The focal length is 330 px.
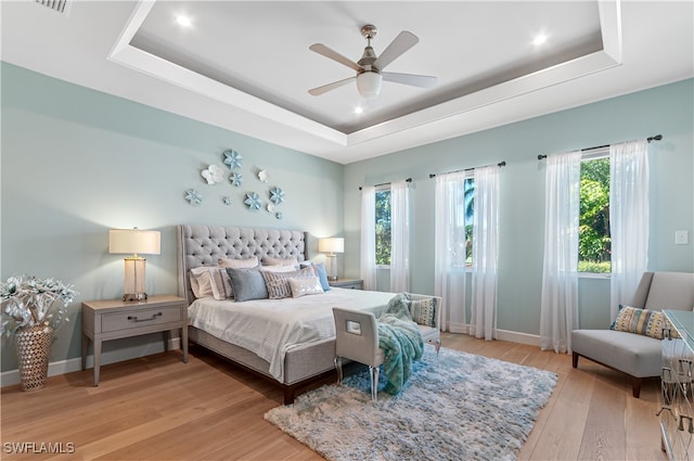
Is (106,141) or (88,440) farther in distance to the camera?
(106,141)

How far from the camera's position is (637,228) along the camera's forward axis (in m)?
3.35

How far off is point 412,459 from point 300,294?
217 cm

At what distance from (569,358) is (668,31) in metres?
3.07

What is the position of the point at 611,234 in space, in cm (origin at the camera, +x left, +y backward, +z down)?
(-282, -354, 5)

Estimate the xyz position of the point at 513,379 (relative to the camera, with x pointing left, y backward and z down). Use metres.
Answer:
(-1.49, -2.97, 1.33)

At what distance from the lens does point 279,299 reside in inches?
141

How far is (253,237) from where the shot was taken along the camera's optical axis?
15.1ft

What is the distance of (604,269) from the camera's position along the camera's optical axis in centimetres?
367

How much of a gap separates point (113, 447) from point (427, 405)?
81.4 inches

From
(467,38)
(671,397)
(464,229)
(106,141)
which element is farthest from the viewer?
(464,229)

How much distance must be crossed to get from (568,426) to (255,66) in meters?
4.04

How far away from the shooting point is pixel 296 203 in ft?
17.7

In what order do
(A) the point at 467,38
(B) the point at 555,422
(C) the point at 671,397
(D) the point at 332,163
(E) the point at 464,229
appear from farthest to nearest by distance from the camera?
(D) the point at 332,163
(E) the point at 464,229
(A) the point at 467,38
(B) the point at 555,422
(C) the point at 671,397

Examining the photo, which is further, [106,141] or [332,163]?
[332,163]

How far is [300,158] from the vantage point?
18.0 ft

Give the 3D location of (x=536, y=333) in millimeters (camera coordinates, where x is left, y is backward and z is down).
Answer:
(-2309, -4051, 1257)

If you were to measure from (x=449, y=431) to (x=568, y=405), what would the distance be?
3.62 ft

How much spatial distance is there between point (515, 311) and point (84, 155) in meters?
5.18

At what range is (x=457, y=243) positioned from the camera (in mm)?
4730

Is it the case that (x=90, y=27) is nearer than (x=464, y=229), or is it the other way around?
(x=90, y=27)

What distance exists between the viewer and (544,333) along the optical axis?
12.7ft

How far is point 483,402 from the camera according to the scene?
252 centimetres
